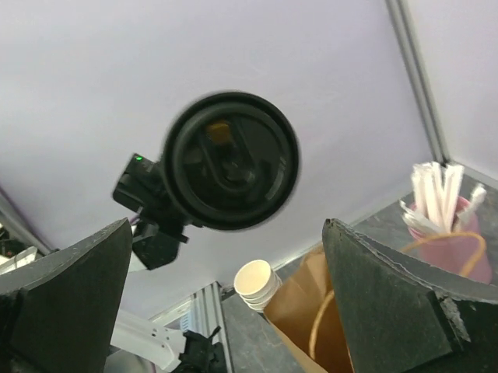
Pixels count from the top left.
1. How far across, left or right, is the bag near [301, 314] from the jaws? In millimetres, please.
right by 93 millimetres
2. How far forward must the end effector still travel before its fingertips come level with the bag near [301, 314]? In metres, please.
0.065 metres
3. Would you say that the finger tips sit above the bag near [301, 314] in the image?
yes
